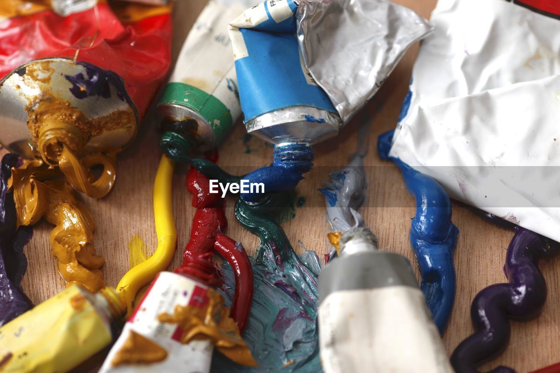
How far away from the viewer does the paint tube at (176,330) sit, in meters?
That's 0.197 meters.
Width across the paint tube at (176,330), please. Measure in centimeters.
Close to 2.7 centimeters.
